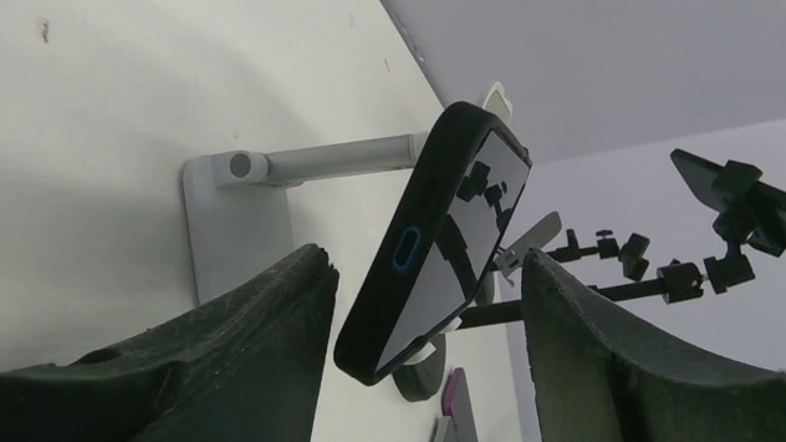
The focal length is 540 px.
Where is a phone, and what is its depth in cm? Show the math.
Pixel: (437, 249)
Endpoints: (378, 381), (496, 117)
Span in pixels = √((496 − 378)² + (381 − 117)²) = 289 px
True span ≈ 7.2 cm
Distance from the camera = focal length × true span ÷ span in pixels = 540 × 7.2 ÷ 289 = 13.5 cm
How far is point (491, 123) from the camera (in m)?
0.132
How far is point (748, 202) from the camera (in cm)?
37.2
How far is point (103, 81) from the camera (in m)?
0.171
